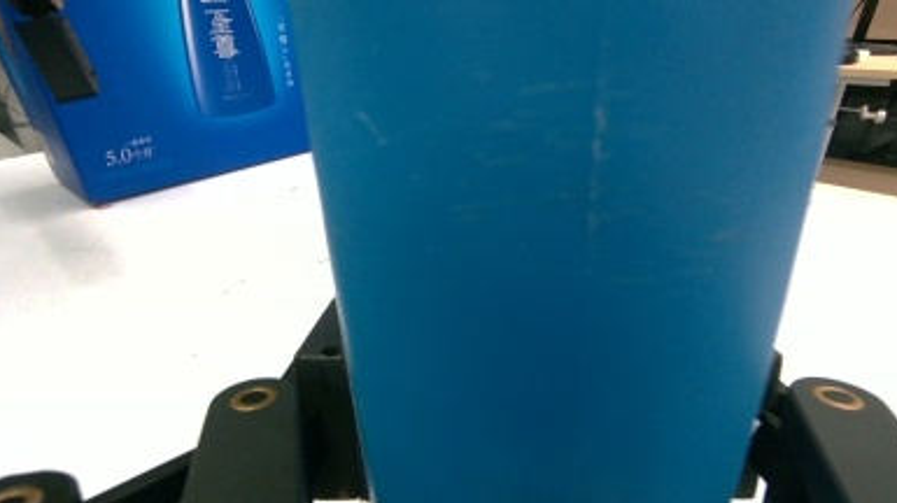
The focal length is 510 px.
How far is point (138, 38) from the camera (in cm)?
35.2
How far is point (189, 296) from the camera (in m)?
0.256
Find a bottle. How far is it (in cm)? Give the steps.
Location: (229, 64)
Edges: (189, 61), (262, 48)
Apparent size = sqrt((262 - 189)**2 + (61 - 48)**2) = 74 px
Actual size ~ 5.8 cm
Depth = focal length * actual size / apparent size = 510 * 5.8 / 74 = 40.0 cm
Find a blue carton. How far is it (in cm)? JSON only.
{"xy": [157, 82], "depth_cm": 36.9}
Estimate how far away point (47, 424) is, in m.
0.181
